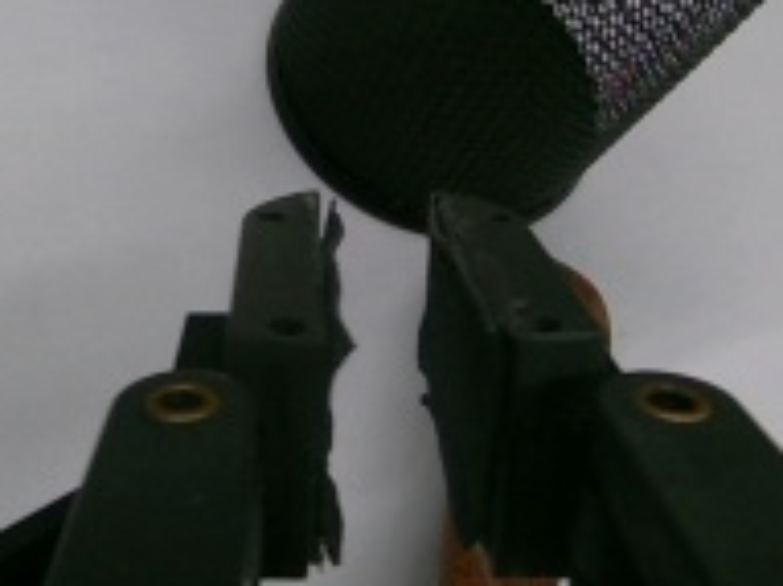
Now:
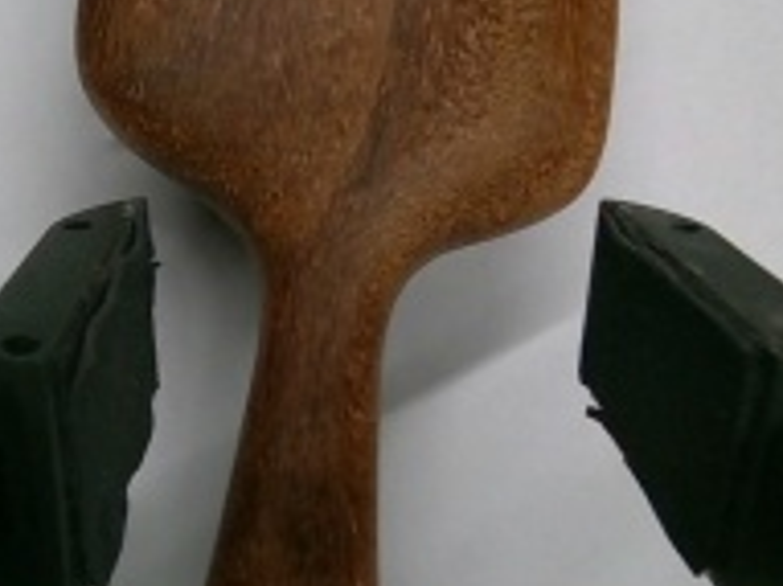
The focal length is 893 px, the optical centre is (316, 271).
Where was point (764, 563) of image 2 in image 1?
on the gripper
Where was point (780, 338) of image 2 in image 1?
on the gripper
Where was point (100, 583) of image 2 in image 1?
on the gripper
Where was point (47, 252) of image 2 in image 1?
on the gripper
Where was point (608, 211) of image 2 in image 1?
on the gripper
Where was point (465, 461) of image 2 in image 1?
out of view
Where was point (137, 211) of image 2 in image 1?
on the gripper
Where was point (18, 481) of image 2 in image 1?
on the gripper
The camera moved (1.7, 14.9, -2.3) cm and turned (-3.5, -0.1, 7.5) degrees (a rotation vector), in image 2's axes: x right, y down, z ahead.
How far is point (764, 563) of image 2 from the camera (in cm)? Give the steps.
In image 1: it moves with the camera, so can't triangulate
Depth by eye ≈ 8.0 cm
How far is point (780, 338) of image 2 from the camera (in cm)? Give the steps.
In image 1: it moves with the camera, so can't triangulate
Depth by eye ≈ 7.7 cm
